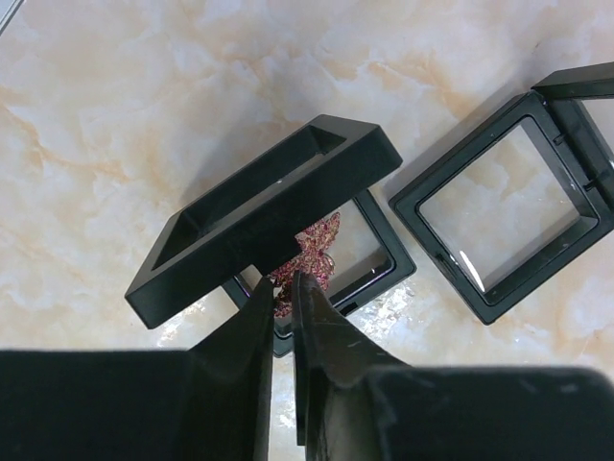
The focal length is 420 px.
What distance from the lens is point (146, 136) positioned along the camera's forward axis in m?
0.159

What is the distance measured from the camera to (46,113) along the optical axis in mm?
153

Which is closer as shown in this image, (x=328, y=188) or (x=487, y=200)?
(x=328, y=188)

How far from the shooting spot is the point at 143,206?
16.4 cm

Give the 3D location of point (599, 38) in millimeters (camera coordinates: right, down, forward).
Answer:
(116, -76, 169)

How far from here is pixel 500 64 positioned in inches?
6.57

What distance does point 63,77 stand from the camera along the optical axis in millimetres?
151

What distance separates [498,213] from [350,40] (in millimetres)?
94

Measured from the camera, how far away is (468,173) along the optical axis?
0.574 ft

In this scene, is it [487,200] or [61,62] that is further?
[487,200]

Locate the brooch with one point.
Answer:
(317, 245)

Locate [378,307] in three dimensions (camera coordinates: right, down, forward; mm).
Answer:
(31, 34, 184)

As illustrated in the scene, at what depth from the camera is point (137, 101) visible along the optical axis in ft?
0.510

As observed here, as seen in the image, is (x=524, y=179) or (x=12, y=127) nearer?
(x=12, y=127)

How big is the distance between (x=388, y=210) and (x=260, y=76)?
0.244ft

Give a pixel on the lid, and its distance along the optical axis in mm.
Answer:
(264, 217), 91 mm

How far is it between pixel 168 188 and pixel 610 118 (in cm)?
18.5

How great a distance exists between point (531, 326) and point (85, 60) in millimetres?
219

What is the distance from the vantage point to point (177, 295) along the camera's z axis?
9.3cm
